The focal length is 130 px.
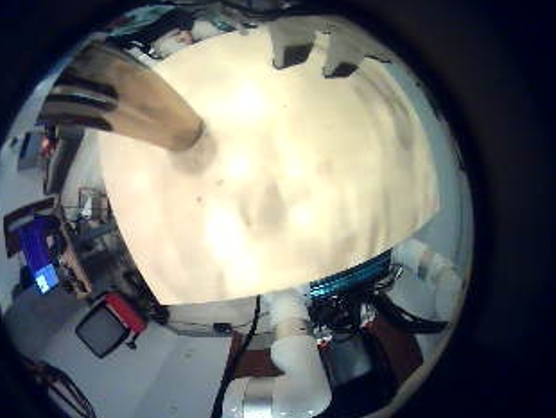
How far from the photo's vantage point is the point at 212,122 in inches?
9.15

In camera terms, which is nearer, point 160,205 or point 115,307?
point 160,205

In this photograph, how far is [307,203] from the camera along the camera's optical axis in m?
0.285

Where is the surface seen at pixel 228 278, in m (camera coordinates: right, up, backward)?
(-0.111, -0.171, -0.282)

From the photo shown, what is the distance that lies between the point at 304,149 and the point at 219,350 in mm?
1844

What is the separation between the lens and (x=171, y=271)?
25.3 centimetres

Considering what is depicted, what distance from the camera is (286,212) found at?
28.0 centimetres

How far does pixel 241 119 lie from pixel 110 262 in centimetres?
228.8

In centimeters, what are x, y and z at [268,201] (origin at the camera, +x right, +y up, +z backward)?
(-1.9, 1.4, -27.2)

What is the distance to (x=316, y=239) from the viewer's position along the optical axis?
0.983 ft

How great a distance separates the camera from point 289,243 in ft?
0.955

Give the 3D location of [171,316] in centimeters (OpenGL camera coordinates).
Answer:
(-123.9, -137.4, -96.4)

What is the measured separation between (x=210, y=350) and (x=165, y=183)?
1.789m

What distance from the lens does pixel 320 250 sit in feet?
1.001

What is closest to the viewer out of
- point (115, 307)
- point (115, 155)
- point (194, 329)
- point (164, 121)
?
point (164, 121)

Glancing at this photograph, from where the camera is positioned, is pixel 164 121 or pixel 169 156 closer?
pixel 164 121

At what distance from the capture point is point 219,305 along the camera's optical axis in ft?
3.450

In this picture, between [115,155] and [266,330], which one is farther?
[266,330]

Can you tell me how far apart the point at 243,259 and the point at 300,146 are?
26.6cm

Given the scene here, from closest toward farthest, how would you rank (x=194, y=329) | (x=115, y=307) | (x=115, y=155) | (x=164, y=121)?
(x=164, y=121) < (x=115, y=155) < (x=115, y=307) < (x=194, y=329)

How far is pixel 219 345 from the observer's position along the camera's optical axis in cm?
93.7

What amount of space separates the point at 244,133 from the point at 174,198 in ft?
0.664

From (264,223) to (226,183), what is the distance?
11.1 cm
